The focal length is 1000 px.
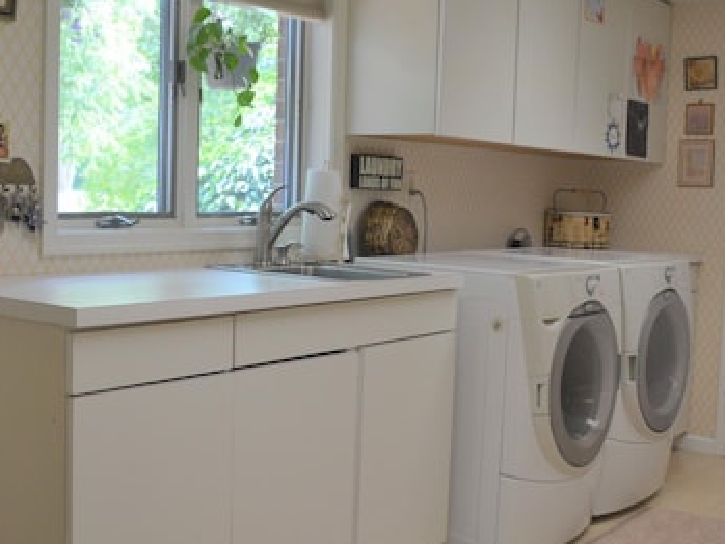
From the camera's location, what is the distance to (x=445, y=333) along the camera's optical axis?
310cm

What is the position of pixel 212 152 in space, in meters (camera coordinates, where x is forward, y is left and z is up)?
(3.21, 0.49, 0.39)

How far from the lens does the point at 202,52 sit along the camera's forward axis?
296 cm

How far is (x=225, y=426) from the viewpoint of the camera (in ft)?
7.69

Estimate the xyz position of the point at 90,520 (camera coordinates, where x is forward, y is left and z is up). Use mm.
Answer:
(2049, 563, -513)

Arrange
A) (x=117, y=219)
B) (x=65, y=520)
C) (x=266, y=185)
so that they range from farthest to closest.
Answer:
(x=266, y=185)
(x=117, y=219)
(x=65, y=520)

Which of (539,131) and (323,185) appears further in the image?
(539,131)

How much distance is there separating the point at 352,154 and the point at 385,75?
1.07 feet

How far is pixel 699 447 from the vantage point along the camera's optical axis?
4.87 m

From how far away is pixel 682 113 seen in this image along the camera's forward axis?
4.88 metres

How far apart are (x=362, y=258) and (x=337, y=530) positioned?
3.81 feet

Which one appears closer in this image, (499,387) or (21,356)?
(21,356)

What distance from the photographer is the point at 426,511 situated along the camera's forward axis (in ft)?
10.1

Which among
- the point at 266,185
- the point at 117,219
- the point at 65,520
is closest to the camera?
the point at 65,520

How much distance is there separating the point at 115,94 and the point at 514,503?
1758 mm

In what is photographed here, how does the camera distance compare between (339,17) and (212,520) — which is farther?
(339,17)

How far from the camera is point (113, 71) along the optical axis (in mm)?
2899

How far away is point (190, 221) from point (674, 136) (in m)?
2.77

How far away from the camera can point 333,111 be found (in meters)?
3.52

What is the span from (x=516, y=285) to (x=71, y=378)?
5.13ft

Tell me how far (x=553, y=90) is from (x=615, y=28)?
62cm

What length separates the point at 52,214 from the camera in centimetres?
267

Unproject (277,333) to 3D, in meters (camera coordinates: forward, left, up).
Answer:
(2.48, 0.21, -0.15)
